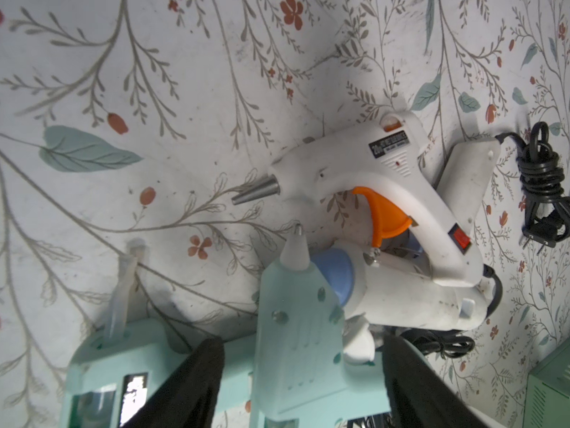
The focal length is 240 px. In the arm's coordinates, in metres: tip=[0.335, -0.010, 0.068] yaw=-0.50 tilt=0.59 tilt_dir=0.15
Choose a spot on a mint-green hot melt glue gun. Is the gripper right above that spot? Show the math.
Mint-green hot melt glue gun: pixel (298, 334)
Going straight down, the gripper lands at: (299, 348)
Error right in the image ~ 0.000 m
Error up in the image ~ 0.007 m
Image right, in the arm's axes = (cos(yaw), sin(yaw)) = (cos(-0.50), sin(-0.50)) = (0.878, -0.479)
Image up, in the arm's axes = (-sin(yaw), cos(yaw)) = (0.479, 0.878)
Move = error right * image right + error up * image up = 0.000 * (0.878, -0.479) + 0.007 * (0.479, 0.878) = (0.003, 0.006) m
Target = tip + move = (0.335, -0.010) + (0.003, 0.006) = (0.338, -0.004) m
Length of the move = sqrt(0.003**2 + 0.006**2) = 0.007 m
Lined up (within 0.02 m)? 0.007 < 0.02, so yes
